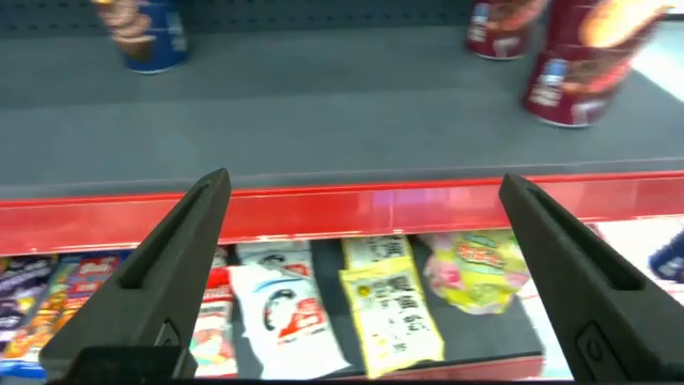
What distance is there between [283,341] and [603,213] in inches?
17.06

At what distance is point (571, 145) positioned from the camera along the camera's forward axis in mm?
276

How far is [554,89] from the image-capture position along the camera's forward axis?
0.285 m

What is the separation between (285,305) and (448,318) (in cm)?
27.1

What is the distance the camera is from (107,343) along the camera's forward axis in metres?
0.065

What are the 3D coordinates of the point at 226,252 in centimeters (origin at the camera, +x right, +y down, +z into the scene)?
(-20.7, 10.0, 64.8)

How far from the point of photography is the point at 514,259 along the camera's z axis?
504mm

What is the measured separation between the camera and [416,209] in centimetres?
25.3

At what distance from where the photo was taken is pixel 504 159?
26.1 cm

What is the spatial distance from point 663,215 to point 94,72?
53.6cm

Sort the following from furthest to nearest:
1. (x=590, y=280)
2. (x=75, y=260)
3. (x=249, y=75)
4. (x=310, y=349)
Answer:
1. (x=75, y=260)
2. (x=310, y=349)
3. (x=249, y=75)
4. (x=590, y=280)

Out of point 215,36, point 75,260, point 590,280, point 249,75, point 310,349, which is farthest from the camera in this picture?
point 75,260

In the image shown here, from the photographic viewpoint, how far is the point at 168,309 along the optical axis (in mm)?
80

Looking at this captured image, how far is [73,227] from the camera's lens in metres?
0.241

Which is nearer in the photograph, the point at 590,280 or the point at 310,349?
the point at 590,280

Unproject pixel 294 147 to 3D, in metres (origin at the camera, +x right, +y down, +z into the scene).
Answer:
(-0.034, -0.039, 0.272)

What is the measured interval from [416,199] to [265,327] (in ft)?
1.267

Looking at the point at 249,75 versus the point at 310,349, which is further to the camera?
the point at 310,349

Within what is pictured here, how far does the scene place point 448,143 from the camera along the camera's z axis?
27.6cm

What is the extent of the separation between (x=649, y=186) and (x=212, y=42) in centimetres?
45.2

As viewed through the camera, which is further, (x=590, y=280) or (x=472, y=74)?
(x=472, y=74)

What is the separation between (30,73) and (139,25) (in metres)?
0.145

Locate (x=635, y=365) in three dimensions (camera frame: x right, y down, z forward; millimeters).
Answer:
(57, 32, 68)
